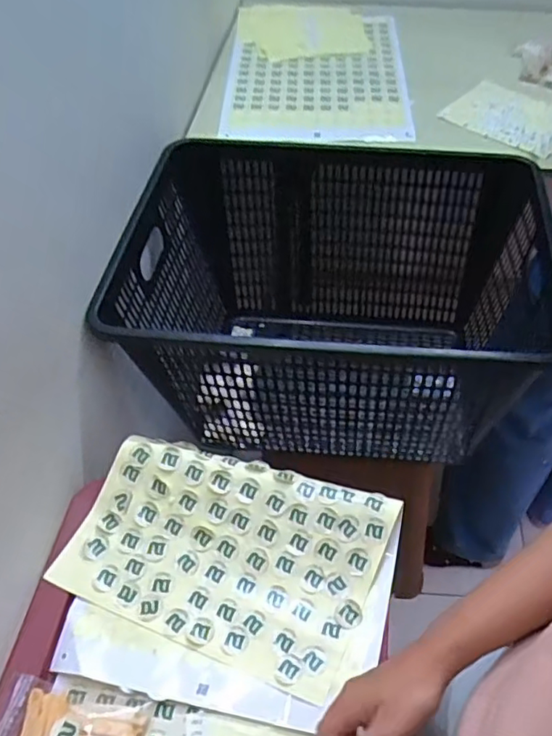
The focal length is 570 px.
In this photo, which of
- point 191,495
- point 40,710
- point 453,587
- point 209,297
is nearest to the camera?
point 40,710

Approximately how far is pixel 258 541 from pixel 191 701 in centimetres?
17.0

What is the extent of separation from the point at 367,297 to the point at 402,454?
0.36 metres

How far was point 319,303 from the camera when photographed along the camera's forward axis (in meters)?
1.14

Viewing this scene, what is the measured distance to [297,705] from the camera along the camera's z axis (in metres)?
0.51

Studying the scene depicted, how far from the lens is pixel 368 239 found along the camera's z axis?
3.435ft

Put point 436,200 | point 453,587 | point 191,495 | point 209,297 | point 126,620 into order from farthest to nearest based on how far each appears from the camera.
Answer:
point 453,587 > point 209,297 > point 436,200 > point 191,495 > point 126,620

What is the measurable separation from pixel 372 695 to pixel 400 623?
95.0 centimetres

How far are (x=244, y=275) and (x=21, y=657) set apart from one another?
2.417 feet

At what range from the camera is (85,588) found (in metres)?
0.62

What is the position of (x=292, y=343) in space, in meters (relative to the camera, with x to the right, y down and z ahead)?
(0.020, -0.024, 0.643)

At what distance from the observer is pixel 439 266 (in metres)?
1.04

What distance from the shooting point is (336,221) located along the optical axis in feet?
3.43

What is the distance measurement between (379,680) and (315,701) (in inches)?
6.76

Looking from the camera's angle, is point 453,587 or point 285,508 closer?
point 285,508

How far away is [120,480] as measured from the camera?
0.67m

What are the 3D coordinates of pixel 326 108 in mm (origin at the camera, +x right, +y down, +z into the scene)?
(96, -462, 1104)

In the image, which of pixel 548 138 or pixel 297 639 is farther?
pixel 548 138

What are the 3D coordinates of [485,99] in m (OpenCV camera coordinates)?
(0.386, -0.484, 1.084)

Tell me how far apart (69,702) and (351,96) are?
1.05 metres

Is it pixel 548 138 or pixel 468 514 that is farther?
pixel 468 514

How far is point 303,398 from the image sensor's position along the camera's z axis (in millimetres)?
737

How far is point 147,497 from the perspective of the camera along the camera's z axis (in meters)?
0.66
